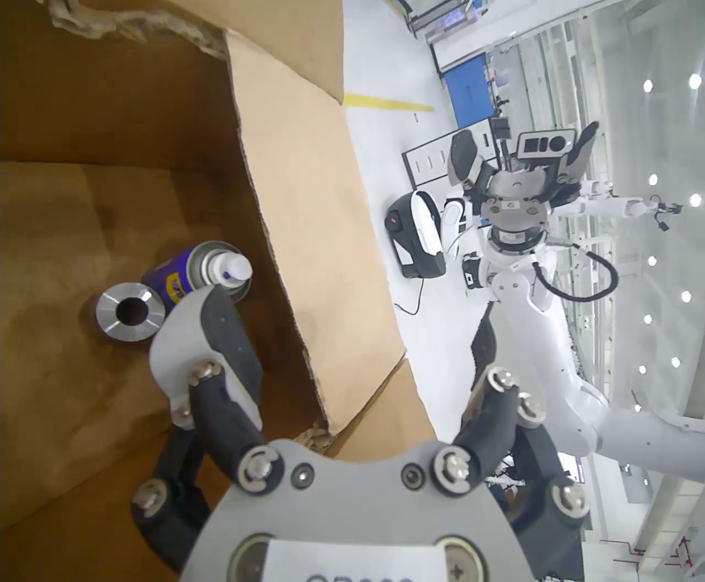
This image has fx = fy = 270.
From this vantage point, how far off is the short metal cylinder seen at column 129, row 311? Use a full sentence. The distance from the camera to the short metal cylinder seen at column 129, row 311 comes out to 6.6 inches.
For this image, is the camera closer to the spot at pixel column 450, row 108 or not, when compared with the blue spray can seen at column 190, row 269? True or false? False.
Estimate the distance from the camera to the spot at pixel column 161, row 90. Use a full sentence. Seen from the camera, the spot at pixel column 161, row 90 lies at a depth of 5.5 inches.
